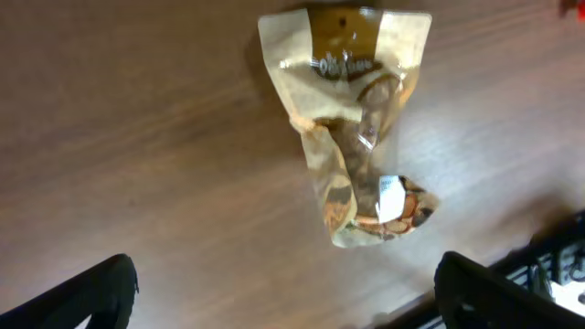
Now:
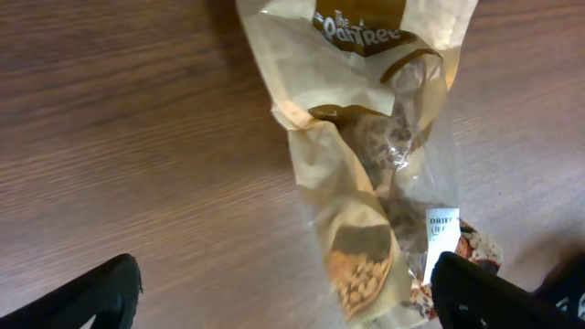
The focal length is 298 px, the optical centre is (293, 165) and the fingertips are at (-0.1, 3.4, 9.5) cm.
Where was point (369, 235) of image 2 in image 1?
[343, 191]
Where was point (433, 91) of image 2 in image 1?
[395, 101]
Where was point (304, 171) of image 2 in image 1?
[312, 158]
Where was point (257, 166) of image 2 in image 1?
[283, 157]
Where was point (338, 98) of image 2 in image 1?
[328, 113]
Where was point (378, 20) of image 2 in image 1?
[359, 54]
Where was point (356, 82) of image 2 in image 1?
[337, 104]
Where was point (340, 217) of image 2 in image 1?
[330, 184]
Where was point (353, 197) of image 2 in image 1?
[337, 172]
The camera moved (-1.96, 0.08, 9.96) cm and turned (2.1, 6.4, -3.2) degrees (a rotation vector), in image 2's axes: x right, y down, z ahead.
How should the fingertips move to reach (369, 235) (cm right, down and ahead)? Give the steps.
Match in image 1: (343, 191)
Lens distortion: small
Without the rotation = (343, 191) rotated by (-2.1, -6.4, 3.2) degrees = (308, 203)
Disparity in x = 308 - 369 = -61 px
Pixels from centre = 308 - 293 = 15 px
Depth = (focal length * move right - pixels from centre * move ahead) / disparity = (298 * (-1.96) - 15 * 9.96) / (-61) = (-584.08 - 149.4) / (-61) = -733.48 / (-61) = 12.0 cm
Right of the camera = (x - centre x) * depth / focal length = (369 - 293) * 12.0 / 298 = 3.1 cm
Down from the camera = (y - centre y) * depth / focal length = (235 - 165) * 12.0 / 298 = 2.8 cm
From the fingertips = (right, down, depth) - fingertips = (3.1, 2.8, 12.0) - (-0.1, 3.4, 9.5) = (3.2, -0.6, 2.5) cm
Between the fingers? no
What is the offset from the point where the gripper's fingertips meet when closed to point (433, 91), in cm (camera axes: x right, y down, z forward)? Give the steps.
Match in image 1: (395, 101)
Lens distortion: small
Without the rotation = (395, 101) rotated by (-2.1, -6.4, 3.2) degrees = (361, 119)
Disparity in x = 361 - 433 = -72 px
Pixels from centre = 361 - 293 = 68 px
Depth = (focal length * move right - pixels from centre * move ahead) / disparity = (298 * (-1.96) - 68 * 9.96) / (-72) = (-584.08 - 677.28) / (-72) = -1261.36 / (-72) = 17.5 cm
Right of the camera = (x - centre x) * depth / focal length = (433 - 293) * 17.5 / 298 = 8.2 cm
Down from the camera = (y - centre y) * depth / focal length = (91 - 165) * 17.5 / 298 = -4.3 cm
From the fingertips = (right, down, depth) - fingertips = (8.2, -4.3, 17.5) - (-0.1, 3.4, 9.5) = (8.3, -7.7, 8.0) cm
Between the fingers? no
